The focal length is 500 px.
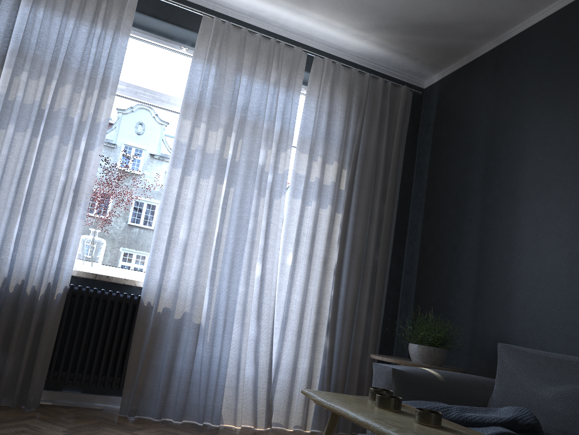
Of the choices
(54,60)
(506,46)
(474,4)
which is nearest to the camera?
(54,60)

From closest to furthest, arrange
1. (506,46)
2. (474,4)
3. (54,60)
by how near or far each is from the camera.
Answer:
1. (54,60)
2. (474,4)
3. (506,46)

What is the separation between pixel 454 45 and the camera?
3877 millimetres

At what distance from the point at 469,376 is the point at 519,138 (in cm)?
160

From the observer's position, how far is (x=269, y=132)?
365 cm

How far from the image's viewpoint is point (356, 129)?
13.1ft

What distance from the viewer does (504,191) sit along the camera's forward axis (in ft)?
10.9

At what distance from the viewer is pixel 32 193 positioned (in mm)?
3028

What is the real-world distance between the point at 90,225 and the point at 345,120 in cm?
206

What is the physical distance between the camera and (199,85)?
11.6ft

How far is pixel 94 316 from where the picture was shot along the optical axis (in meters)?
3.28

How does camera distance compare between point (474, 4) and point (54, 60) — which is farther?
point (474, 4)

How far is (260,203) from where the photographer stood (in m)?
3.54

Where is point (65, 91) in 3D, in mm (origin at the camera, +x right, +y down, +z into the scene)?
(-1431, -857, 3209)

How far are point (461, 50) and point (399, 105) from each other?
0.62 m

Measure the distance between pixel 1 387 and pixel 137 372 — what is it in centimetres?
75

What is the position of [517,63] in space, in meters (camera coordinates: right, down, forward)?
(1.58, -1.12, 3.48)

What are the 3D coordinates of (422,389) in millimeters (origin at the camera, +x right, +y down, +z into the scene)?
(678, 833, 2553)

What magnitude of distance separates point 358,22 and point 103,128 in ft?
6.63

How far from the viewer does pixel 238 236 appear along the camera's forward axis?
3.48 m

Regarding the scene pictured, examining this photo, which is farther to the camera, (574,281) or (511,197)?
(511,197)

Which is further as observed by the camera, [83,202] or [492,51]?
[492,51]

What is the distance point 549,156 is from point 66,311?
122 inches
